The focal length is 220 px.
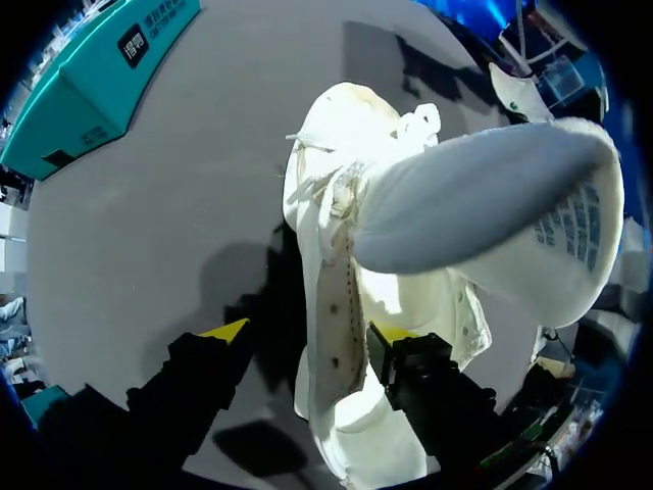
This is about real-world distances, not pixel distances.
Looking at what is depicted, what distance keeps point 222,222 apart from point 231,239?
0.053ft

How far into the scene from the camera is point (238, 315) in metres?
0.16

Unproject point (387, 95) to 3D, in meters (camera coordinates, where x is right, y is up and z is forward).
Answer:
(0.077, 0.171, 0.196)

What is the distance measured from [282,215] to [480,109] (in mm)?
353

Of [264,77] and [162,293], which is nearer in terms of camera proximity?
[162,293]

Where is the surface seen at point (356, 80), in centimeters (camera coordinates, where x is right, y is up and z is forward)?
(4.2, 18.9, 19.3)

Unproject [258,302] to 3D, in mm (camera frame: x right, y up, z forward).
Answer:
(-48, -45, 159)

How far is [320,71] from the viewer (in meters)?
0.19

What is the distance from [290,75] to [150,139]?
16.7 centimetres

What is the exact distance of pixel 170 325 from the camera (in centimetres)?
14.6

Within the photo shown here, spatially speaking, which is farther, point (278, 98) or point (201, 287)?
point (278, 98)

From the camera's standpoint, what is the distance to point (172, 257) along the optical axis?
0.15m

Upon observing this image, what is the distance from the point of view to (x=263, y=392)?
152 millimetres

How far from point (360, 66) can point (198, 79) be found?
0.20 metres

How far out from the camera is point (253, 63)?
0.587 feet

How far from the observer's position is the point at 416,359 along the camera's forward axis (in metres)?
0.07

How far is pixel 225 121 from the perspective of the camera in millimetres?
169

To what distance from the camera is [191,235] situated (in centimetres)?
15.6

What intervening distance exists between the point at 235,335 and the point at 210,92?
0.24 meters

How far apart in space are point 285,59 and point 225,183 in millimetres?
174
